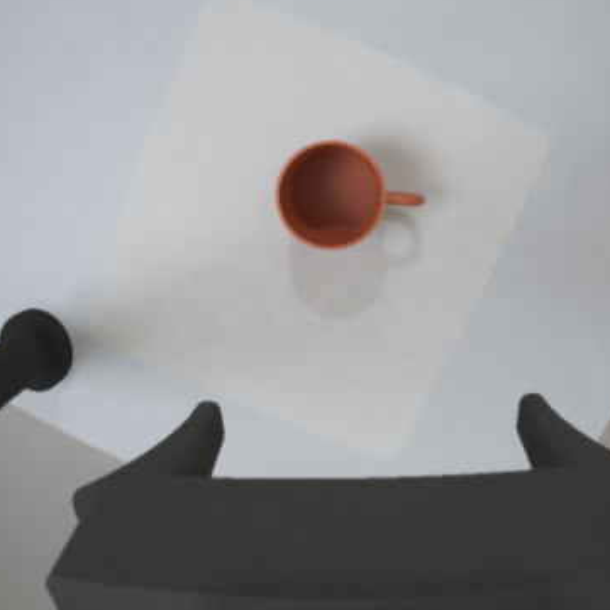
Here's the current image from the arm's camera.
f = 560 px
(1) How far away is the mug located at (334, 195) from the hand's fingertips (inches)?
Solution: 15.0 inches
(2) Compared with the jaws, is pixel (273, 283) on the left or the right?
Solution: left
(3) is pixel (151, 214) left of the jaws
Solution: yes
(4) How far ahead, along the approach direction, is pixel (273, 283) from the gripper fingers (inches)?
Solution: 14.6 inches
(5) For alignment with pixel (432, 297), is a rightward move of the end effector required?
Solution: yes
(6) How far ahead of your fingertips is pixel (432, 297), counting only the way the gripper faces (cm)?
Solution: 37.5 centimetres
